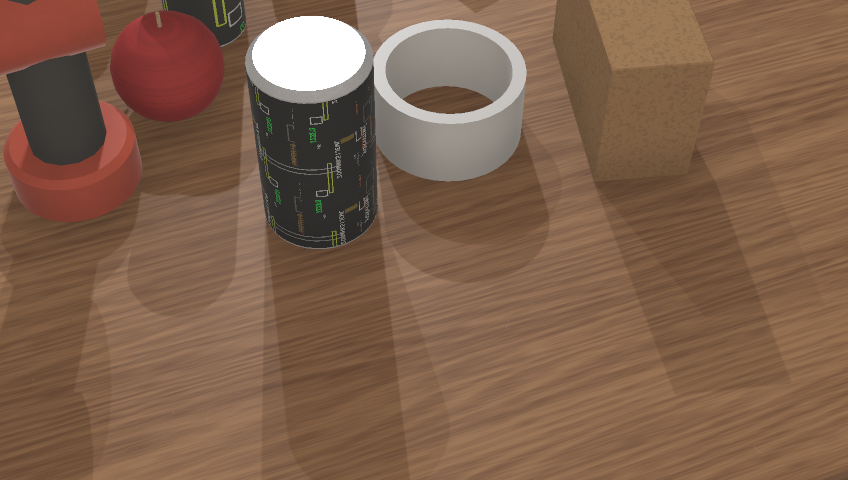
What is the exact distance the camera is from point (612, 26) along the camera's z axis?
2.287ft

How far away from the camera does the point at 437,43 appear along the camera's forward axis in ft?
2.52

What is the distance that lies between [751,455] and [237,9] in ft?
1.40

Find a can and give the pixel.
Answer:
(314, 130)

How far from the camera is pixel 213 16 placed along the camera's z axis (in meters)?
0.79

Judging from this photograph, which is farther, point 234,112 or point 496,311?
point 234,112

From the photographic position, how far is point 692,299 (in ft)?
2.25

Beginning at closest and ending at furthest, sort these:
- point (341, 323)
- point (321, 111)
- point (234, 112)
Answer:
point (321, 111), point (341, 323), point (234, 112)

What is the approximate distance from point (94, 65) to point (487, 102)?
25.8 centimetres

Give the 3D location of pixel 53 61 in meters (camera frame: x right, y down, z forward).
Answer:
(-0.194, -0.093, 0.645)

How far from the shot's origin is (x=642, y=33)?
0.69 meters

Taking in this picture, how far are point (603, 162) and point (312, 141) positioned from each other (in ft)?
0.62

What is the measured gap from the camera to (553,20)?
84.0 cm

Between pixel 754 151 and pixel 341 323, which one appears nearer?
pixel 341 323

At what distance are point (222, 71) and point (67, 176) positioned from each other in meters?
0.12

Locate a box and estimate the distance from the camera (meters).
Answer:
[634, 83], 0.683 meters

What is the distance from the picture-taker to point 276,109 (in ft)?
2.04

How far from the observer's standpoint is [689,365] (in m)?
0.66

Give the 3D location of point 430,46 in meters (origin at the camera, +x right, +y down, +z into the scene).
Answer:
(0.004, -0.121, 0.769)
